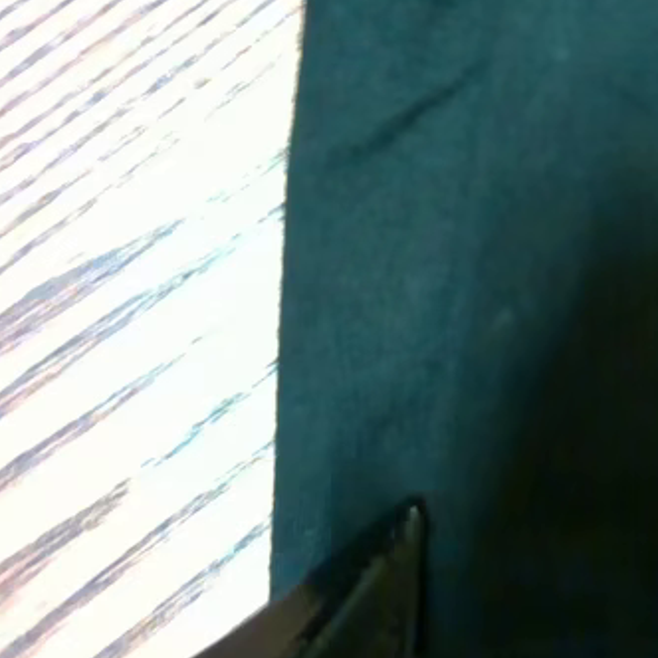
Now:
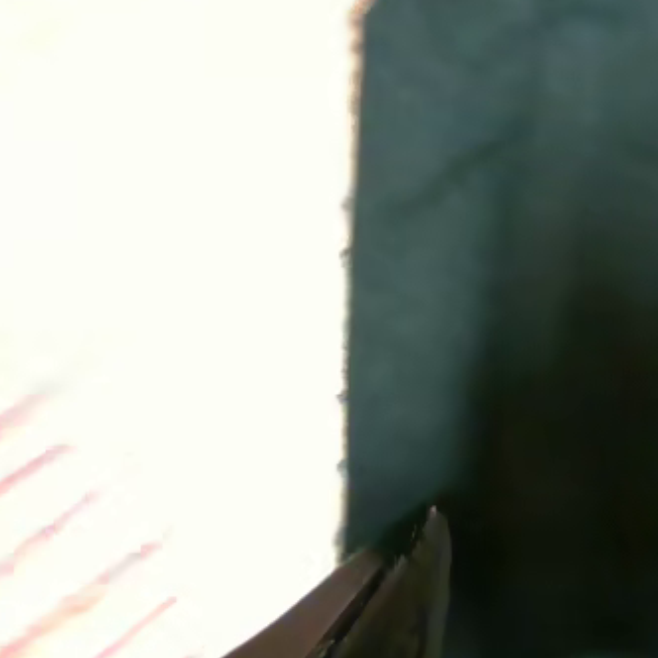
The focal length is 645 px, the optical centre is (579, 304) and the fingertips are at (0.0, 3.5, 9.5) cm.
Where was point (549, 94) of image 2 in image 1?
[512, 31]
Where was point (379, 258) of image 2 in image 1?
[322, 207]
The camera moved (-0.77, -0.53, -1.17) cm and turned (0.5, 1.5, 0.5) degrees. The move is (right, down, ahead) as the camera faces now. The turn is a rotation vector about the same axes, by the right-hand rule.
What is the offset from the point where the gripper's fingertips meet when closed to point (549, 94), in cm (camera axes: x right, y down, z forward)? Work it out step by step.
In image 1: (512, 31)
Lens distortion: small
Without the rotation = (512, 31) rotated by (-0.5, -1.5, -0.5) degrees = (493, 37)
Shift in y = 37 - 94 = -57 px
Pixels from centre = 37 - 304 = -267 px
Depth = (focal length * move down - pixels from centre * move ahead) / shift = (645 * (-0.53) - (-267) * (-1.17)) / (-57) = (-341.85 - 312.39) / (-57) = -654.24 / (-57) = 11.5 cm
Right of the camera = (x - centre x) * depth / focal length = (549 - 579) * 11.5 / 645 = -0.5 cm
Down from the camera = (y - centre y) * depth / focal length = (94 - 304) * 11.5 / 645 = -3.7 cm
From the fingertips = (right, down, depth) - fingertips = (-0.5, -3.7, 11.5) - (0.0, 3.5, 9.5) = (-0.5, -7.2, 2.0) cm
Between the fingers? no
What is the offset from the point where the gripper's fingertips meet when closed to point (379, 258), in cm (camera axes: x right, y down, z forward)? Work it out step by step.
In image 1: (322, 207)
Lens distortion: small
Without the rotation = (322, 207) rotated by (-0.5, -1.5, -0.5) degrees = (302, 214)
Shift in x = 302 - 379 = -77 px
Pixels from centre = 302 - 579 = -277 px
Depth = (focal length * move right - pixels from centre * move ahead) / shift = (645 * (-0.77) - (-277) * (-1.17)) / (-77) = (-496.65 - 324.09) / (-77) = -820.74 / (-77) = 10.7 cm
Right of the camera = (x - centre x) * depth / focal length = (379 - 579) * 10.7 / 645 = -3.3 cm
Down from the camera = (y - centre y) * depth / focal length = (258 - 304) * 10.7 / 645 = -0.8 cm
From the fingertips = (right, down, depth) - fingertips = (-3.3, -0.8, 10.7) - (0.0, 3.5, 9.5) = (-3.3, -4.3, 1.2) cm
Between the fingers? no
